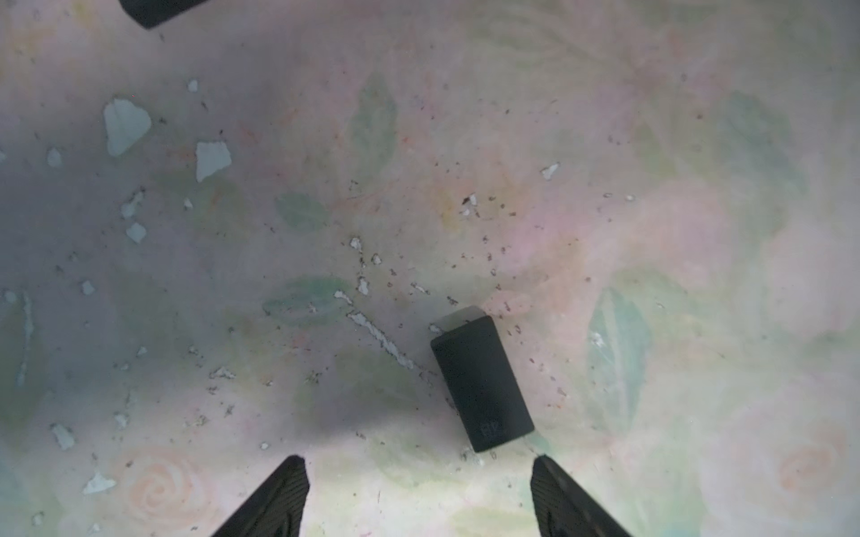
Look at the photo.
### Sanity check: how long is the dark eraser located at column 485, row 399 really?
0.045 metres

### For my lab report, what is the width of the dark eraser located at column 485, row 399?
0.024 metres

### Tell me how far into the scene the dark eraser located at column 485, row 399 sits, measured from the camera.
0.112 metres

